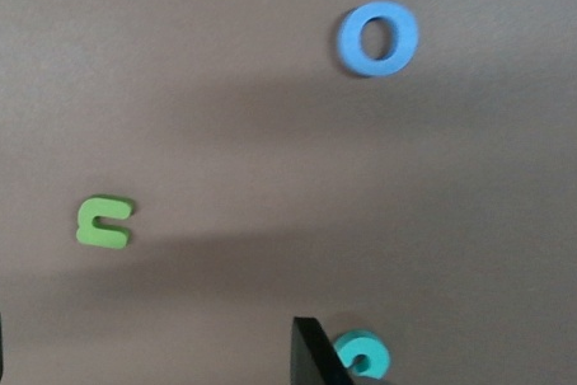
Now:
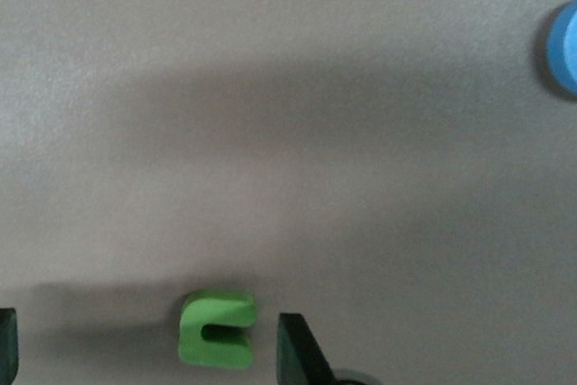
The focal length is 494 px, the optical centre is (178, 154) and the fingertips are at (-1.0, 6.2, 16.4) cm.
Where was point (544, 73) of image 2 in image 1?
[335, 59]
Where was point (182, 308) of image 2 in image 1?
[80, 205]
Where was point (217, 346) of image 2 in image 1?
[103, 231]
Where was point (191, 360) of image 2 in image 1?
[84, 240]
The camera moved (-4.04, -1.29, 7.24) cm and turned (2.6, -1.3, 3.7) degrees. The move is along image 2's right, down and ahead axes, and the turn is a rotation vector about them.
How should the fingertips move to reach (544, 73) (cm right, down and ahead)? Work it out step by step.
Same point in image 1: (335, 59)
Lens distortion: small
With the camera's turn undone = (335, 59) rotated by (-2.6, 1.3, -3.7) degrees = (340, 71)
Shift in x = 340 - 544 = -204 px
Pixels from centre = 340 - 178 = 162 px
Depth = (focal length · move right - pixels from centre · move ahead) / shift = (494 · (-4.04) - 162 · 7.24) / (-204) = (-1995.76 - 1172.88) / (-204) = -3168.64 / (-204) = 15.5 cm
Right of the camera = (x - centre x) · depth / focal length = (544 - 178) · 15.5 / 494 = 11.5 cm
Down from the camera = (y - centre y) · depth / focal length = (73 - 154) · 15.5 / 494 = -2.5 cm
From the fingertips = (right, down, depth) - fingertips = (11.5, -2.5, 15.5) - (-1.0, 6.2, 16.4) = (12.5, -8.7, -0.9) cm
Between the fingers? no
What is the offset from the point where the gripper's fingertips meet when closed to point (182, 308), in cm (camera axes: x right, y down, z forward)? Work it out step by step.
Same point in image 1: (80, 205)
Lens distortion: small
With the camera's turn undone = (80, 205) rotated by (-2.6, 1.3, -3.7) degrees = (95, 233)
Shift in x = 95 - 182 = -87 px
Pixels from centre = 95 - 178 = -83 px
Depth = (focal length · move right - pixels from centre · move ahead) / shift = (494 · (-4.04) - (-83) · 7.24) / (-87) = (-1995.76 - (-600.92)) / (-87) = -1394.84 / (-87) = 16.0 cm
Right of the camera = (x - centre x) · depth / focal length = (182 - 178) · 16.0 / 494 = 0.1 cm
Down from the camera = (y - centre y) · depth / focal length = (308 - 154) · 16.0 / 494 = 5.0 cm
From the fingertips = (right, down, depth) - fingertips = (0.1, 5.0, 16.0) - (-1.0, 6.2, 16.4) = (1.1, -1.2, -0.4) cm
Between the fingers? maybe
